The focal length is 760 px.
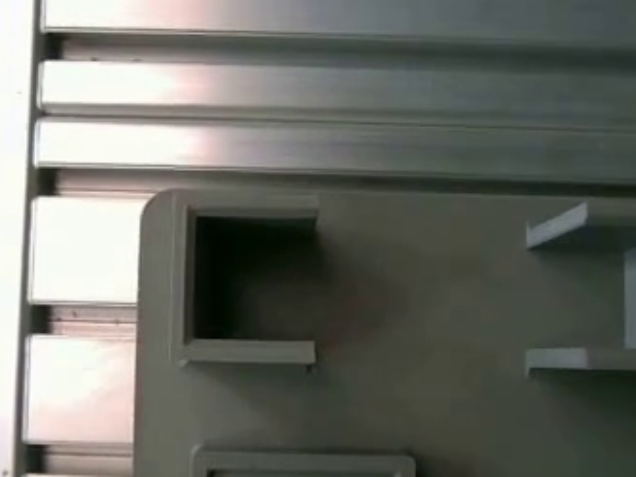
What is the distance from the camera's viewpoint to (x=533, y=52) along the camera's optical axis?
0.232 meters

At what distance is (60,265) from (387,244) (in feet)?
0.307

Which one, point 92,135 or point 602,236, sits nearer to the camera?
point 602,236

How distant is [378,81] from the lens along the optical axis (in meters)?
0.228

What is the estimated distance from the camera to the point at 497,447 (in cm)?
20.8

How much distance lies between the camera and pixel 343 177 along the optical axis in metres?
0.224

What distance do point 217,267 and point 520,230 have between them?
0.278 ft

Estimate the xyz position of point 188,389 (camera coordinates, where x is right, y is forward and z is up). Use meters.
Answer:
(-0.036, 0.205, -0.041)

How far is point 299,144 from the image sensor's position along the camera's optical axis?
0.224 metres

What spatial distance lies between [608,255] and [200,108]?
123 millimetres

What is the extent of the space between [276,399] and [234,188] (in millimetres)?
62

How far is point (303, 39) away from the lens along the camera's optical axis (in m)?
0.228

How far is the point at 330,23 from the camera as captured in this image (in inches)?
9.01

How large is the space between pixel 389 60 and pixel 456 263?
0.209ft

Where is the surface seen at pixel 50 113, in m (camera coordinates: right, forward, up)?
(-0.079, 0.223, 0.037)

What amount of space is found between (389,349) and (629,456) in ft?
0.237

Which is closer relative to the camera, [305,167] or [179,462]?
[179,462]

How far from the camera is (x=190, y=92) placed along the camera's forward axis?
22.4 cm

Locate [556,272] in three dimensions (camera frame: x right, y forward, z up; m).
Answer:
(0.066, 0.216, -0.010)

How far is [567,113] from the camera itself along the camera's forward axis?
9.07 inches
